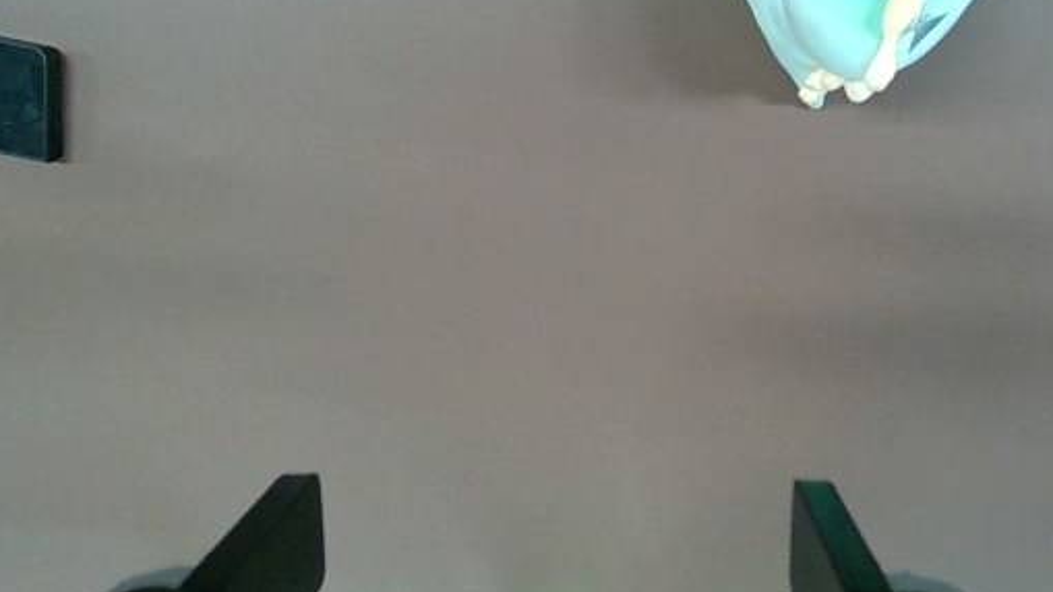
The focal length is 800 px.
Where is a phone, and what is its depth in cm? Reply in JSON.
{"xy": [5, 98], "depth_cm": 56.9}
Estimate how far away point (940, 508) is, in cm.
63.6
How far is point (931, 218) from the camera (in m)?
0.579
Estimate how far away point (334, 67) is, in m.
0.569
